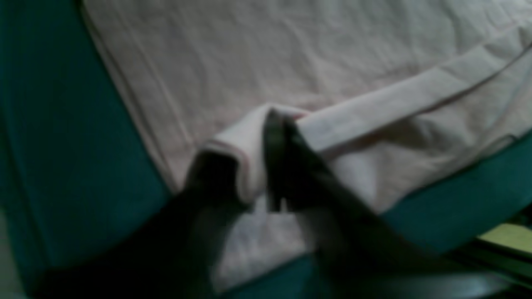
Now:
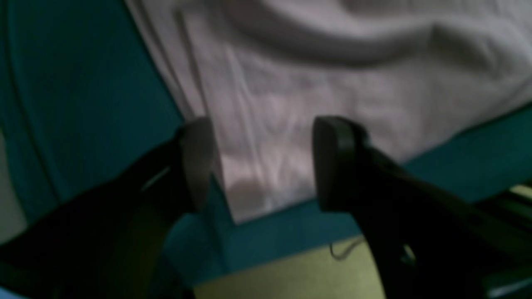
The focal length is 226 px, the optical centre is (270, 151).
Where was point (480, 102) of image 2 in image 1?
[423, 174]
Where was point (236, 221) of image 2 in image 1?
[216, 293]
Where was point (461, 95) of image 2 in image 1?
[407, 169]
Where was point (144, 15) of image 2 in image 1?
[140, 109]
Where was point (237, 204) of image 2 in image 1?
[218, 277]
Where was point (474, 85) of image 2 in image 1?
[416, 161]
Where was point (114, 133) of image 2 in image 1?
[103, 210]
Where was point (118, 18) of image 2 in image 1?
[117, 111]
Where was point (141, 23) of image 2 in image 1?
[137, 115]
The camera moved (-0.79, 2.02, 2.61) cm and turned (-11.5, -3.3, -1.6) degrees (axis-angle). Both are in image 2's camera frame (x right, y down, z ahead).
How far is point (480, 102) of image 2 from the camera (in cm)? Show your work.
In image 1: (423, 174)
Lens distortion: small
Without the rotation = (423, 174) rotated by (11.5, 3.3, 1.6) degrees = (442, 133)
Shift in x = 442 - 480 = -38 px
Pixels from centre = 442 - 270 = 172 px
Depth = (focal length * move right - pixels from centre * move ahead) / shift = (226 * (-0.79) - 172 * 2.61) / (-38) = (-178.54 - 448.92) / (-38) = -627.46 / (-38) = 16.5 cm
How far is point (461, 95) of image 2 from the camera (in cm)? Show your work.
In image 1: (407, 169)
Lens distortion: small
Without the rotation = (407, 169) rotated by (11.5, 3.3, 1.6) degrees = (426, 127)
Shift in x = 426 - 461 = -35 px
Pixels from centre = 426 - 270 = 156 px
Depth = (focal length * move right - pixels from centre * move ahead) / shift = (226 * (-0.79) - 156 * 2.61) / (-35) = (-178.54 - 407.16) / (-35) = -585.7 / (-35) = 16.7 cm
